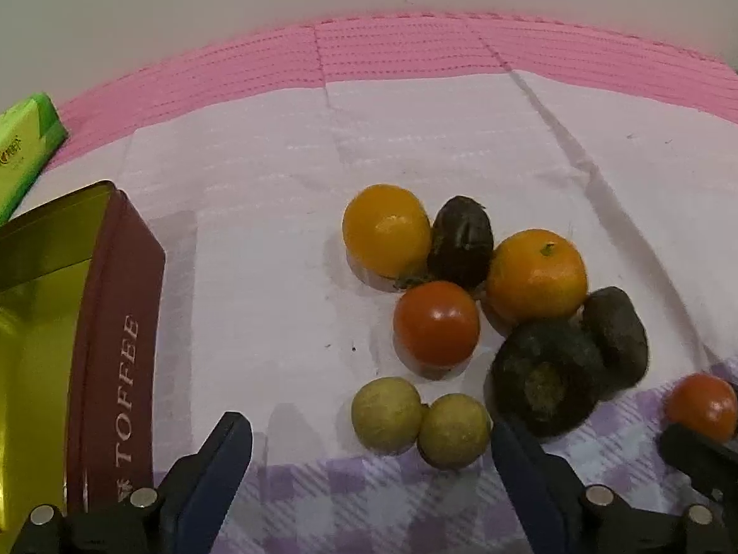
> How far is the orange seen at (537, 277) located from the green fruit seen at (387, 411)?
7.1 cm
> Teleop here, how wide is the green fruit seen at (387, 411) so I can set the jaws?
2.3 cm
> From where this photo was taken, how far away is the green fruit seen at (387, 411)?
11.8 cm
